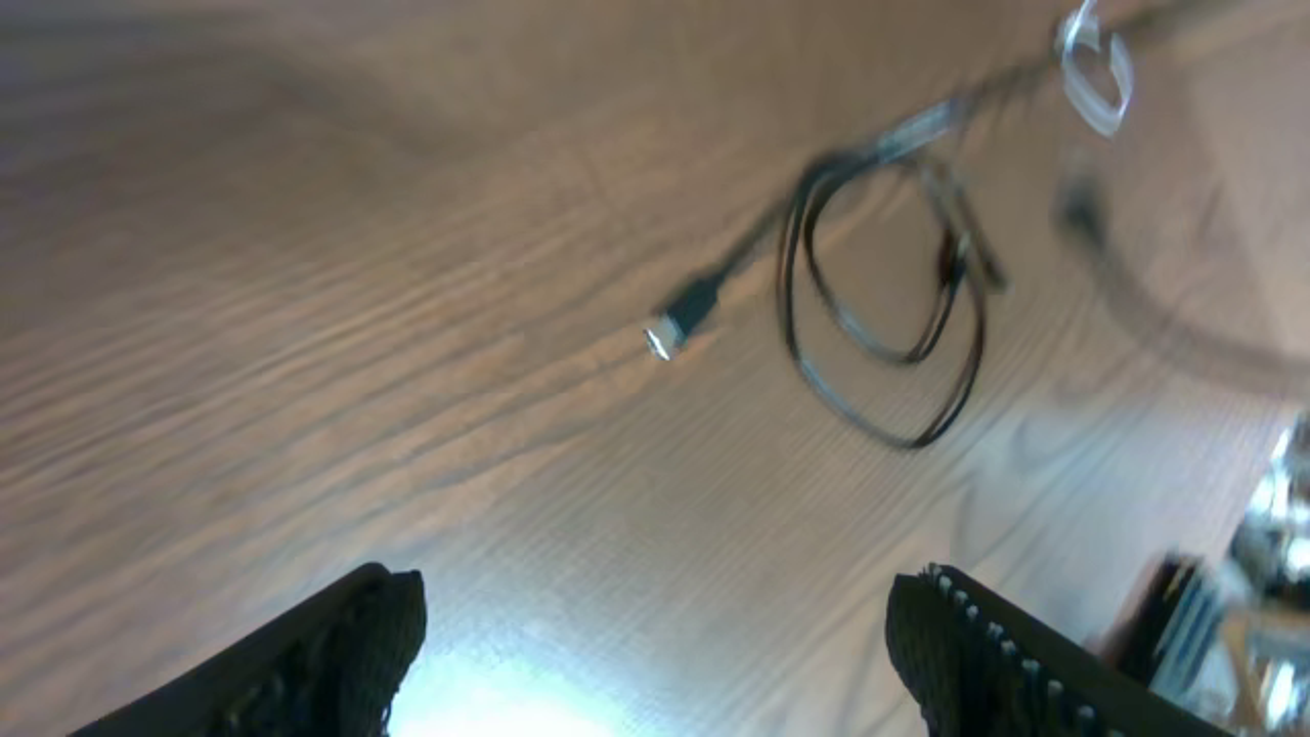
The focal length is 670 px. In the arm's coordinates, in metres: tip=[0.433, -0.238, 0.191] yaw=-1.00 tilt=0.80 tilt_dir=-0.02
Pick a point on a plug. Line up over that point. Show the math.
Plug: pixel (686, 320)
Where the gripper would land: (408, 528)
Gap right in the image ~ 0.125 m
Gap up in the image ~ 0.100 m
Image right, in the arm's axes = (cos(yaw), sin(yaw)) = (cos(-1.00), sin(-1.00)) = (0.540, -0.841)
Image up, in the arm's axes = (-sin(yaw), cos(yaw)) = (0.841, 0.540)
Move = gap right * image right + gap up * image up = 0.125 * (0.540, -0.841) + 0.100 * (0.841, 0.540) = (0.152, -0.051) m
Goal = tip + move = (0.433, -0.238) + (0.152, -0.051) = (0.585, -0.289) m
Length of the move = sqrt(0.152**2 + (-0.051)**2) = 0.160 m
Lined up before the move (within 0.02 m)? 0.160 >= 0.02, so no
